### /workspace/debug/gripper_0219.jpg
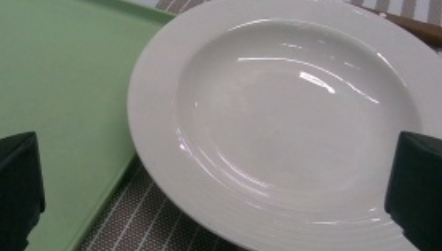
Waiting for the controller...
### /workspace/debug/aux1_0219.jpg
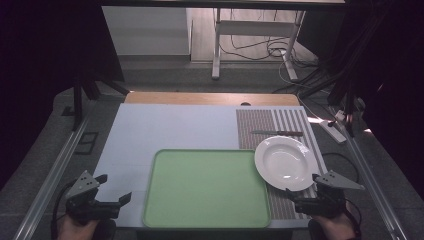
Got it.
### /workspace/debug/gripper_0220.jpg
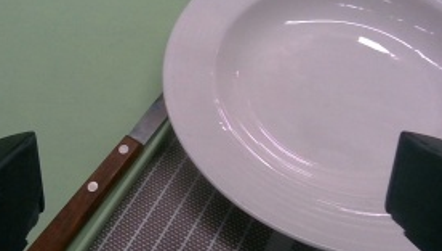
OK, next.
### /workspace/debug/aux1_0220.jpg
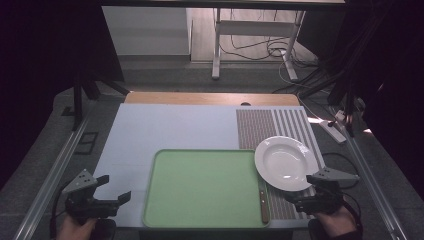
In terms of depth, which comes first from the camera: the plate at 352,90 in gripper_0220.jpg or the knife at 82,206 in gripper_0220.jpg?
knife
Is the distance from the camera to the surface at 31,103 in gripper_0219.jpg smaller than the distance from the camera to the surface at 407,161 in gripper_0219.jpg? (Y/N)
N
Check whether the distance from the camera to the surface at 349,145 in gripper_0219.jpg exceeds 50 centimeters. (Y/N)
N
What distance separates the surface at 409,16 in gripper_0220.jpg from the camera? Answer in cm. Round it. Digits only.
24
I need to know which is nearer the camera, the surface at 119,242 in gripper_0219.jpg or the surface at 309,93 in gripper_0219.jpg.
surface at 119,242 in gripper_0219.jpg
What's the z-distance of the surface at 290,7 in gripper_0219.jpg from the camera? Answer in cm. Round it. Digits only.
28
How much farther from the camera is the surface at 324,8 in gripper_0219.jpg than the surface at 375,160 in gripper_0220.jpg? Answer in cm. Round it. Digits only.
8
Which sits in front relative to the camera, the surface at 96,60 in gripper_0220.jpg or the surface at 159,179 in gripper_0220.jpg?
surface at 159,179 in gripper_0220.jpg
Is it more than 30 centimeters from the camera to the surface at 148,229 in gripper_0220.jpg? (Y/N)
N
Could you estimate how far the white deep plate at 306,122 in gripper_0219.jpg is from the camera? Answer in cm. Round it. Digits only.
25
